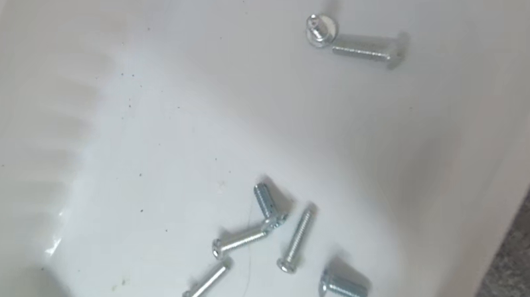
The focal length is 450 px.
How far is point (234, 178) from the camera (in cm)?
18.0
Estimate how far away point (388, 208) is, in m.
0.15
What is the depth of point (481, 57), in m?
0.15
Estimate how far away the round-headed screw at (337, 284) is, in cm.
15.6
